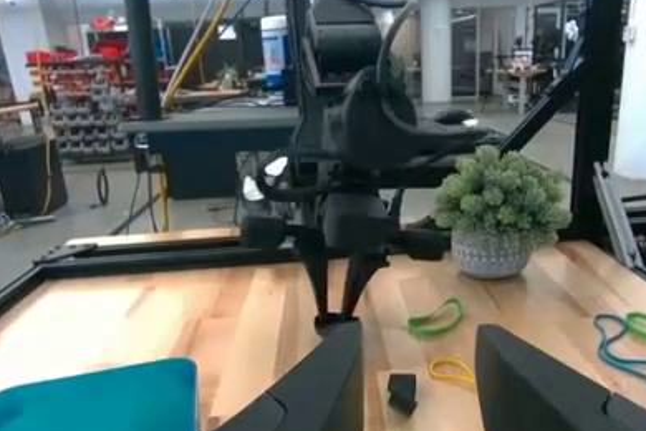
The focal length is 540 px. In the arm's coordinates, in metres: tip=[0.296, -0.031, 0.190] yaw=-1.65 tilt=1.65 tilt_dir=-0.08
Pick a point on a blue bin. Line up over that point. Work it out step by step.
Blue bin: pixel (120, 413)
Going straight down, the gripper lands: below the picture
Gap right in the picture: about -0.183 m
Gap up in the picture: about 0.212 m
Picture right, in the arm's axes = (cos(yaw), sin(yaw)) = (cos(-1.65), sin(-1.65)) = (-0.079, -0.997)
Picture up, in the arm's axes = (-sin(yaw), cos(yaw)) = (0.997, -0.079)
Move = gap right * picture right + gap up * picture up = -0.183 * (-0.079, -0.997) + 0.212 * (0.997, -0.079) = (0.226, 0.166) m
Goal = tip + move = (0.296, -0.031) + (0.226, 0.166) = (0.522, 0.135) m
Distance to move = sqrt(0.226^2 + 0.166^2) = 0.280 m
Lined up before moving (within 0.02 m)? 0.280 >= 0.02, so no
